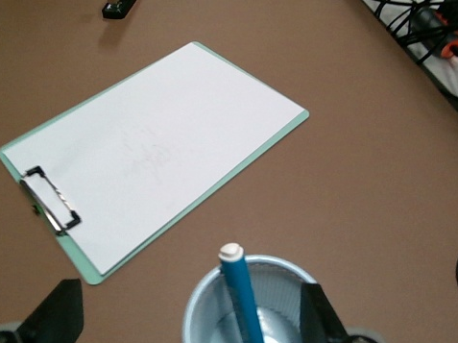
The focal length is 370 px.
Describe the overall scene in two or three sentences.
A clipboard holding blank white paper lies on a plain brown surface, with a round container holding a pen-like object near the bottom edge. Dark gripper parts show at the bottom of the view, and a tangle of black cables is in the top right corner.
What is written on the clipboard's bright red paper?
The paper is white, and looks blank.
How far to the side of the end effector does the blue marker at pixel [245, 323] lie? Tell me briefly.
Close to 2.8 cm right.
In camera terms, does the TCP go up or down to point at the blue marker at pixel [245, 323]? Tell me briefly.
Down.
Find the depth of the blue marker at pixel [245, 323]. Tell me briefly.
Estimated at 23.5 cm.
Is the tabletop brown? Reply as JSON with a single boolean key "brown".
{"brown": true}
